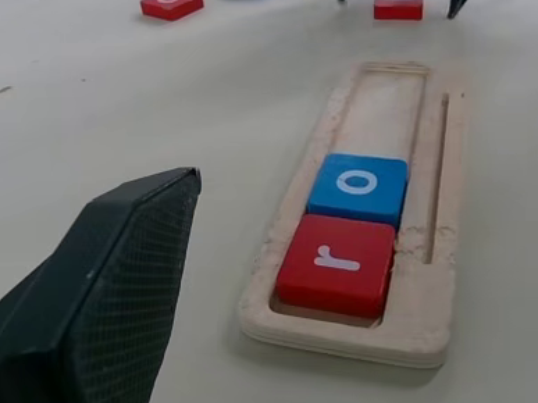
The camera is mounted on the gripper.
### Determine the physical width of the small blue square tile seen at [355, 188]. I need it in centimeters. Reply in plain English.
I'd say 2.9 cm.

### What's the camera's distance to the small blue square tile seen at [355, 188] (centimeters)? Reply in plain English.
17.8 cm, roughly.

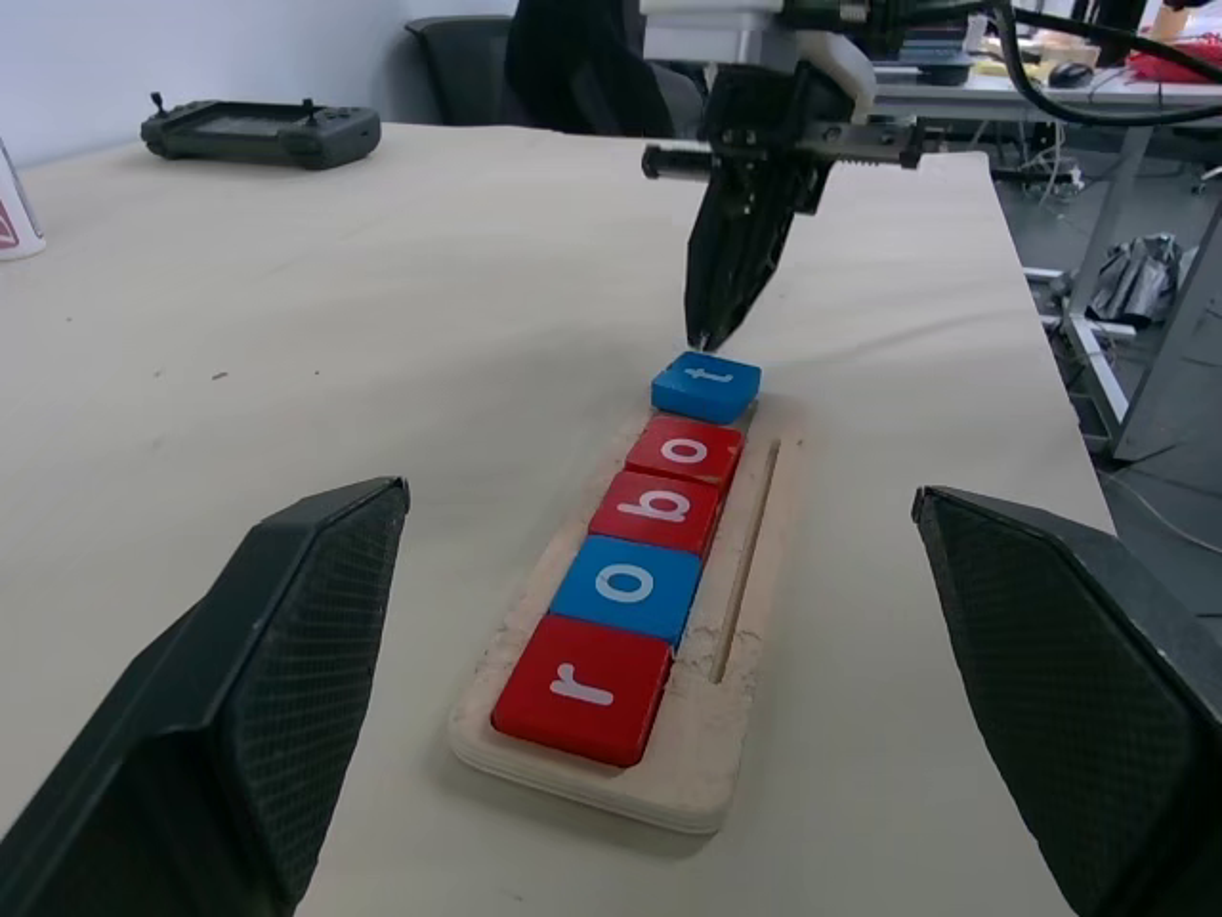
### What's the camera's distance to the small blue square tile seen at [621, 583] (centimeters)? Reply in plain English.
17.4 cm, roughly.

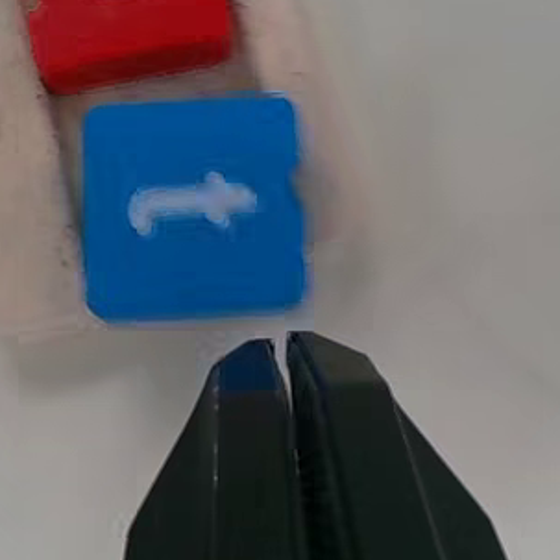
### What's the camera's distance to the wooden tray (centimeters)? Reply in plain English.
11.7 cm, roughly.

